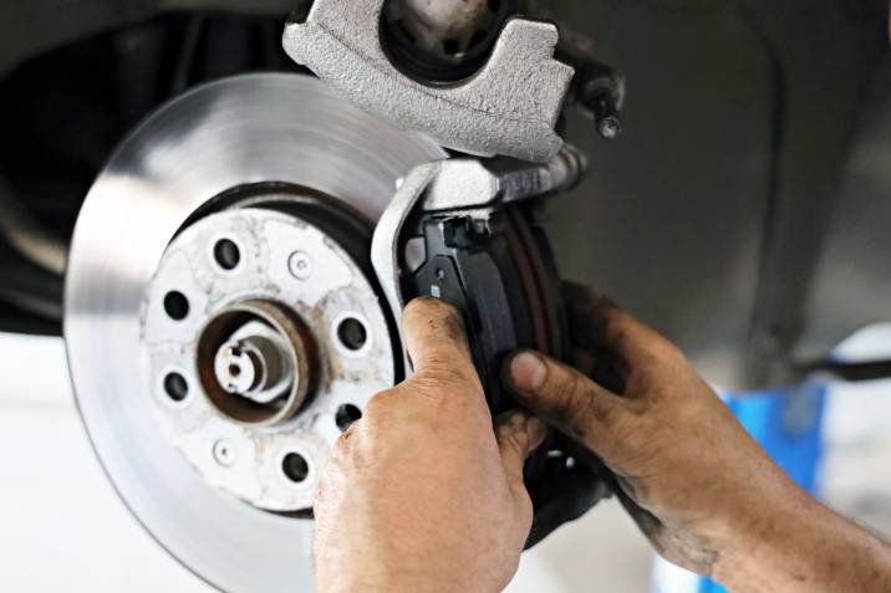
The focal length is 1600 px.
1. Determine whether the greasy metal part at pixel [279, 322] is narrower than 300 mm.
yes
2. How far away does the greasy metal part at pixel [279, 322] sit from the point where this was shot (millimeters)? Number only.
776
